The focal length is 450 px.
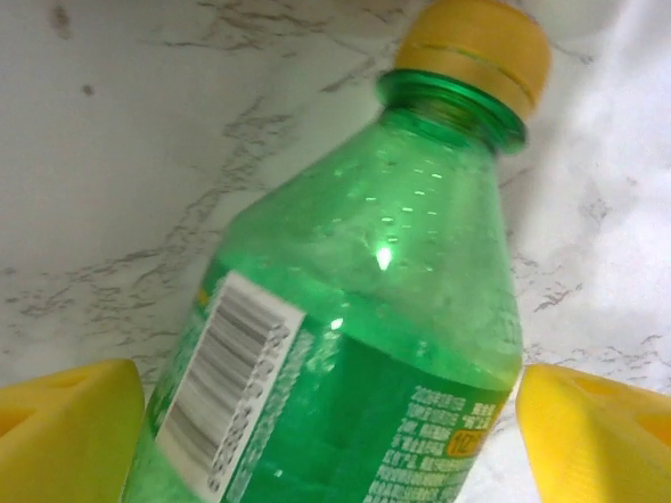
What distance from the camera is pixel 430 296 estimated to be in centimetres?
6.8

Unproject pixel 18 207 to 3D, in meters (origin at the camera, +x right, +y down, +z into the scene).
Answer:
(-0.076, -0.010, 0.104)

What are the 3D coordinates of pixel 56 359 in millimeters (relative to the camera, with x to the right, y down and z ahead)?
(-70, 27, 110)

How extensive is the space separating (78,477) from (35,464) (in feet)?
0.040

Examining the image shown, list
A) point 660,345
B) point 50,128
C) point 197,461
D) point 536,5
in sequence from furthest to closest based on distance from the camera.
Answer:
point 660,345, point 536,5, point 50,128, point 197,461

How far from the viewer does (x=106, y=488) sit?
82 millimetres

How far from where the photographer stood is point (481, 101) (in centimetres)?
8.0

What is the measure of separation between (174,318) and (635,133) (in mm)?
144

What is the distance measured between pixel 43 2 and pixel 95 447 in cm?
9.8

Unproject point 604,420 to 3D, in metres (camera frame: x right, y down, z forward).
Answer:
(0.041, 0.026, 0.069)

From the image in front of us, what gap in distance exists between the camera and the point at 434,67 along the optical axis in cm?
8.0

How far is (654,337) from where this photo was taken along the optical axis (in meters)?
0.145

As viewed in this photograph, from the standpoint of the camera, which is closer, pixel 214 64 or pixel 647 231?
pixel 214 64

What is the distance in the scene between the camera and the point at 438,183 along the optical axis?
0.078 m

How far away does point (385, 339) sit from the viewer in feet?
0.203

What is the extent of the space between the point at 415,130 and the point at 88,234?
0.082m

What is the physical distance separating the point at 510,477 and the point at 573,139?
0.105 metres

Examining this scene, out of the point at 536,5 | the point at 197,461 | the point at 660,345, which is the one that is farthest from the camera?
the point at 660,345

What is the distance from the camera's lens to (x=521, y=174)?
0.422 feet

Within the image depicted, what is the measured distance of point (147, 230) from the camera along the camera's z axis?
11.0cm

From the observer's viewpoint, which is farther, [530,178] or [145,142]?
[530,178]

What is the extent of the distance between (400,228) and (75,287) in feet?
0.276

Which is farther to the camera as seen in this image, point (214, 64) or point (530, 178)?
point (530, 178)
